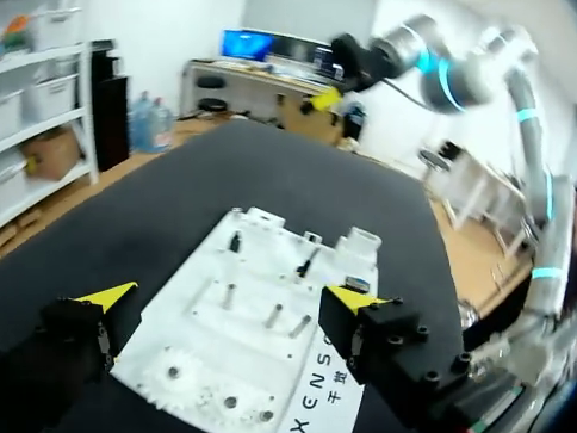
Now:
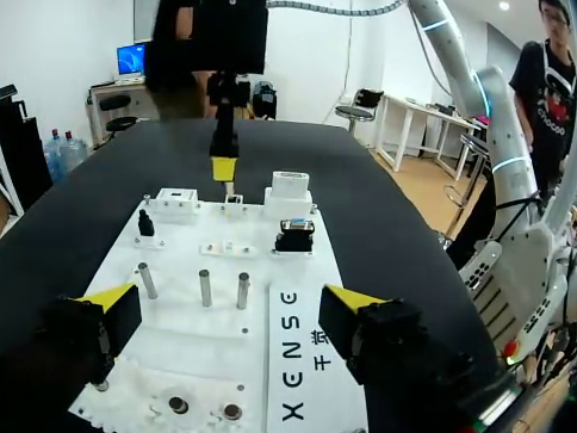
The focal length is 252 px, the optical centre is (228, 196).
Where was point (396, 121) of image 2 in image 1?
[470, 179]
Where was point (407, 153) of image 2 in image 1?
[470, 215]
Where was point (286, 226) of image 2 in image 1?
[349, 281]
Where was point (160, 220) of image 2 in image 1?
[245, 238]
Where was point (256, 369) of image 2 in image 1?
[287, 387]
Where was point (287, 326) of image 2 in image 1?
[321, 361]
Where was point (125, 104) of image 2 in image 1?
[219, 86]
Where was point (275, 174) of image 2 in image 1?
[353, 230]
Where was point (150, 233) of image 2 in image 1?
[236, 250]
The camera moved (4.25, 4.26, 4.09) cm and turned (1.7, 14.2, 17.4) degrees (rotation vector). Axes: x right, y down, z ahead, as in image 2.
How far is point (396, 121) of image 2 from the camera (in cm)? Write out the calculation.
In image 1: (470, 179)
Lens distortion: too large to triangulate
Depth by eye ≈ 234.9 cm
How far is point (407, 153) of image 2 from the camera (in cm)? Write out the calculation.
In image 1: (470, 215)
Lens distortion: too large to triangulate
Depth by eye ≈ 264.8 cm
